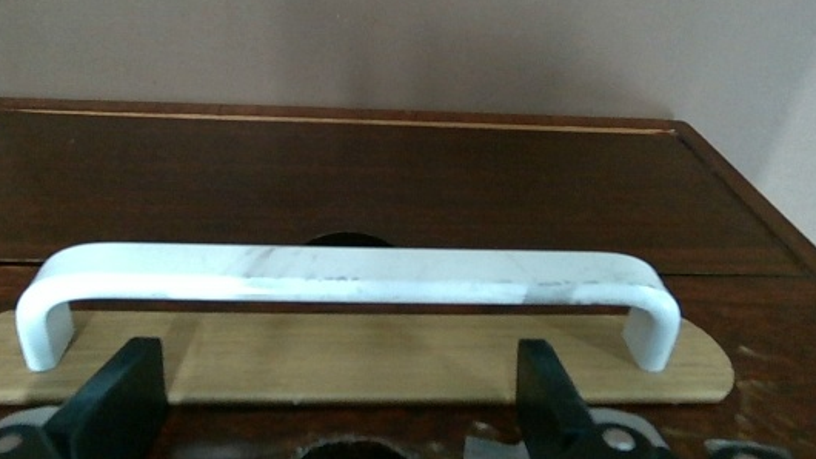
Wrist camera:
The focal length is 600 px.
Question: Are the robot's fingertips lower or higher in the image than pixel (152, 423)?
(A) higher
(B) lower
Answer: A

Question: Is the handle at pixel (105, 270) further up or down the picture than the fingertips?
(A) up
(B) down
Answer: A

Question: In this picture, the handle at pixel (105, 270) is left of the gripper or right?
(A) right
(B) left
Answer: B

